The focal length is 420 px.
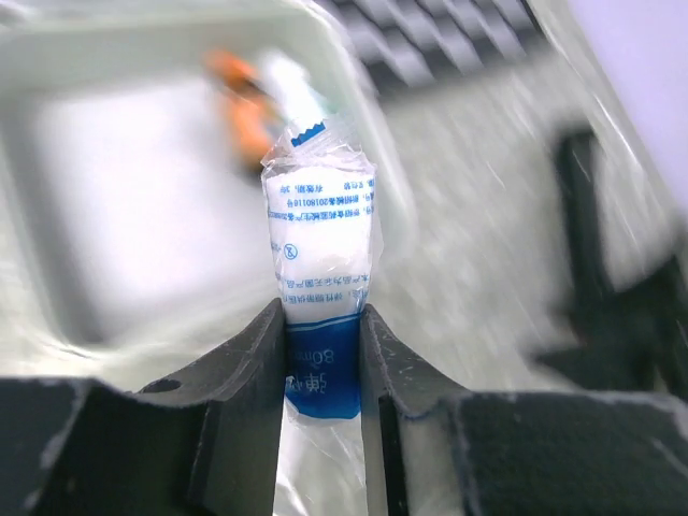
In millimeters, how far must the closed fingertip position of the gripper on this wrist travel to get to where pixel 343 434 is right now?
241

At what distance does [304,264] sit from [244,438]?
0.057m

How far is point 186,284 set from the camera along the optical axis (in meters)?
0.332

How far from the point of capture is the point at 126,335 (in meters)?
0.314

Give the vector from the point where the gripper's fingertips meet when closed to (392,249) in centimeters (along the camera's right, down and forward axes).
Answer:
(4.9, -2.7, 20.9)

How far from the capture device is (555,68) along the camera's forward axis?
53.5cm

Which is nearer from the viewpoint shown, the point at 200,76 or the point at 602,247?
the point at 200,76

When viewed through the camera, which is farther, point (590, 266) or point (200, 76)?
point (590, 266)

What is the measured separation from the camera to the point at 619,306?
35.1cm

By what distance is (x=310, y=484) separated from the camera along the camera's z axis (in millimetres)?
336

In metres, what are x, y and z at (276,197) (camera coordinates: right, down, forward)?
(-0.019, -0.018, 0.122)

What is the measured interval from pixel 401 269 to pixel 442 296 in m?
0.050

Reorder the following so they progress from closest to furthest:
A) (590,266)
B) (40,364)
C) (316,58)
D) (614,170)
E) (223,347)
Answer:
(223,347) < (40,364) < (316,58) < (590,266) < (614,170)

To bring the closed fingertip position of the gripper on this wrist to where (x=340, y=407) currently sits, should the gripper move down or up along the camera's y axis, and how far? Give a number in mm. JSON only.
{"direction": "down", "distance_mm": 29}

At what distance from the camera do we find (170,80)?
355 mm

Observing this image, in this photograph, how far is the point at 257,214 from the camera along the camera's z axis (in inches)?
14.39

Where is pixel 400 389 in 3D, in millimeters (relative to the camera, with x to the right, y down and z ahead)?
(10, 23, 75)

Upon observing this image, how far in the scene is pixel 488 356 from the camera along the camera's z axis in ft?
1.361

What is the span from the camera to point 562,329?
0.452 m

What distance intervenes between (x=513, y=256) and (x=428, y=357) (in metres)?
0.151

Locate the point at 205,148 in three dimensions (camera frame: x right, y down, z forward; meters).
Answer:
(-0.118, -0.096, 0.361)

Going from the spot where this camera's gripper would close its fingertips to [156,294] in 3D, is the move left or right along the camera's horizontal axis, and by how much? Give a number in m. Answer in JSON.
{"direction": "left", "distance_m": 0.138}

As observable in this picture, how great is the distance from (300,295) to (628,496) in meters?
0.102

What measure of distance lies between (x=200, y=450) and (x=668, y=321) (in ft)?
1.240

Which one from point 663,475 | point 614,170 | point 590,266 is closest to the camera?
point 663,475

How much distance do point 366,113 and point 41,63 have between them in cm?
23.1
